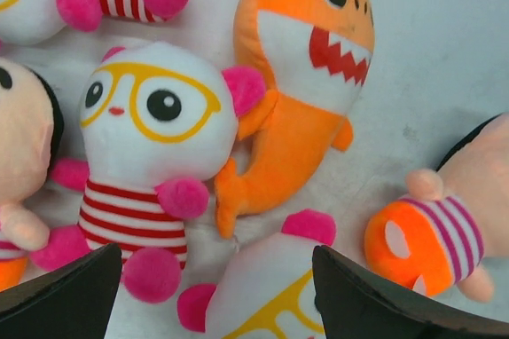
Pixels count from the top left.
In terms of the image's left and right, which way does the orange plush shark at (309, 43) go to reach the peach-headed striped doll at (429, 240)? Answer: right
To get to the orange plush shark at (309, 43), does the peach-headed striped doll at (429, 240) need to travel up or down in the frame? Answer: up
